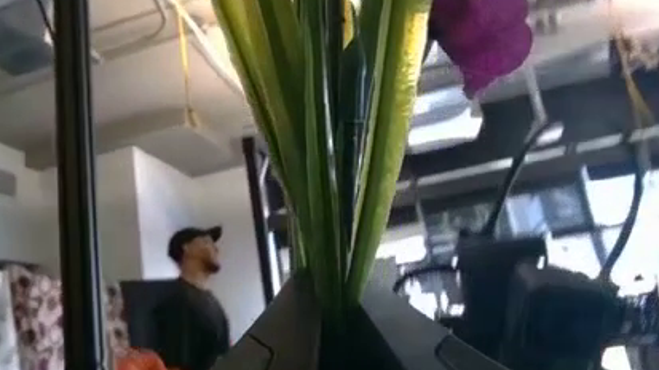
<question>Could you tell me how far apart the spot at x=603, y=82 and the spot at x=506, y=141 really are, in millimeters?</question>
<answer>Roughly 935 millimeters.</answer>
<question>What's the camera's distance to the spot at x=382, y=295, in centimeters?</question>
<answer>Roughly 9.0 centimeters.</answer>
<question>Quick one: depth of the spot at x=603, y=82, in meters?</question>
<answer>Roughly 4.618 meters.</answer>
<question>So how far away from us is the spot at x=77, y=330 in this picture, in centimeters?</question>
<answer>Roughly 51.6 centimeters.</answer>
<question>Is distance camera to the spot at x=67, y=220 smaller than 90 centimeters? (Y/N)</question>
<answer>Y.</answer>
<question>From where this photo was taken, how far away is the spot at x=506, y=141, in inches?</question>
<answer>Roughly 184.1 inches.</answer>
